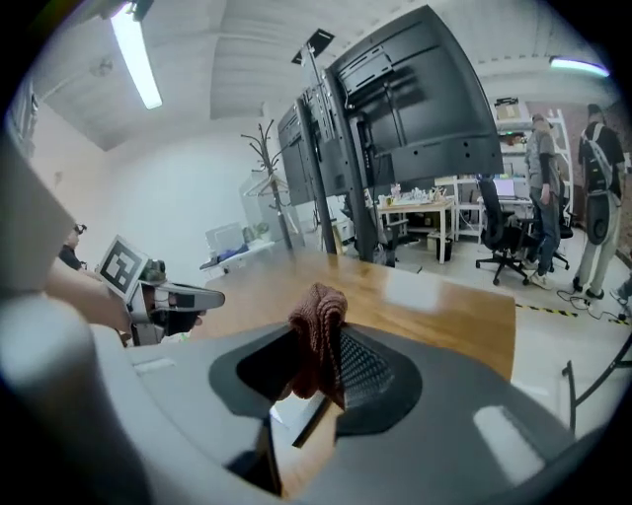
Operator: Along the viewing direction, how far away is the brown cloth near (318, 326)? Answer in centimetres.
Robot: Approximately 9.3 cm.
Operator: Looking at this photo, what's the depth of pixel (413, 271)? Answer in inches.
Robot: It's about 23.4 in away.
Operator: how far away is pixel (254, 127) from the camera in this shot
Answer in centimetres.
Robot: Approximately 195.9 cm.
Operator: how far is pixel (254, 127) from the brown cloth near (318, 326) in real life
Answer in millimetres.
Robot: roughly 3031 mm
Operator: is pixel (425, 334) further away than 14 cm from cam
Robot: yes
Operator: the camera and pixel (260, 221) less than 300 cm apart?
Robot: yes
